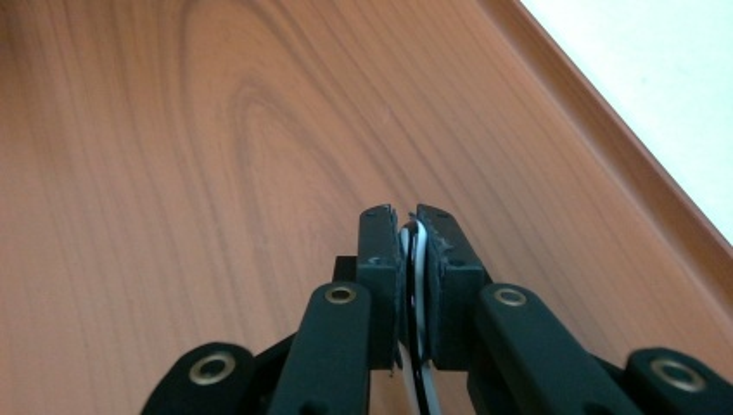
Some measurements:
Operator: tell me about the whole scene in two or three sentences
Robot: a black gripper with round brass-coloured pivots comes up from the bottom of the view, its two jaws close together with thin pale and dark strips between them. behind it is a brown wood-grain surface with an edge running diagonally on the right. past that edge, the top right corner is a very pale, bright area.
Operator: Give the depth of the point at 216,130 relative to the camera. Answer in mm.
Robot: 152 millimeters.
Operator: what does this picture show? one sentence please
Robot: a black gripper with its jaws nearly closed over a brown wood-grain surface.
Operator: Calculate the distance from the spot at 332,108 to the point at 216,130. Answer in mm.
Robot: 48 millimeters.
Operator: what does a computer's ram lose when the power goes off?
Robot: the data stored in it
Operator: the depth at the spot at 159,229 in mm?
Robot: 137 millimeters.
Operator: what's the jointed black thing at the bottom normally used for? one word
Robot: gripping
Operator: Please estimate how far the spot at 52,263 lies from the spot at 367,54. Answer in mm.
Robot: 145 millimeters.
